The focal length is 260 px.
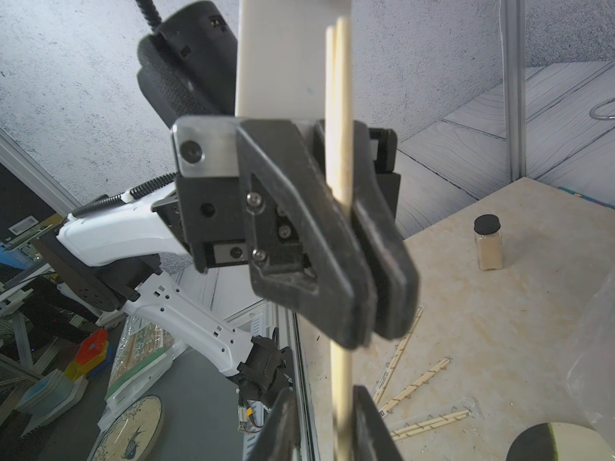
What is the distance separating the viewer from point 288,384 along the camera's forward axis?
50.4 cm

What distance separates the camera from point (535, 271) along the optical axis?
1.485ft

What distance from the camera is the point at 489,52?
56.0cm

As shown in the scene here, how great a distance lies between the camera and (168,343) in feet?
2.309

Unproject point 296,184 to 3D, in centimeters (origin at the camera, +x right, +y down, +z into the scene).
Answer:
(-0.3, -1.1, 7.1)

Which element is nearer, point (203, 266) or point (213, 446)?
point (203, 266)

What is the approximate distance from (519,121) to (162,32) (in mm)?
764

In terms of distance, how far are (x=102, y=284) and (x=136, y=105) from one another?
35.3 centimetres

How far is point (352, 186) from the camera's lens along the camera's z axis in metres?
0.070

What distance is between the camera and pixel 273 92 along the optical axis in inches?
4.26

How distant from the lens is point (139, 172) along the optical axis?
585 mm

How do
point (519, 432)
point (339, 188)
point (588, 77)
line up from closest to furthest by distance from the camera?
point (339, 188)
point (519, 432)
point (588, 77)

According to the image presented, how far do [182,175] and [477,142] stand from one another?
746 millimetres

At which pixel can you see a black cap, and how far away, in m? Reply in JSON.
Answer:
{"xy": [487, 224], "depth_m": 0.461}

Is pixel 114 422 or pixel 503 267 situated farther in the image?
pixel 114 422

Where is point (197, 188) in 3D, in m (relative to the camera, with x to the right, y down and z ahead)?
(-0.046, -0.016, 0.113)

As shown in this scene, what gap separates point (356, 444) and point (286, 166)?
82 millimetres

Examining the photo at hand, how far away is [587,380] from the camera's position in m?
0.178
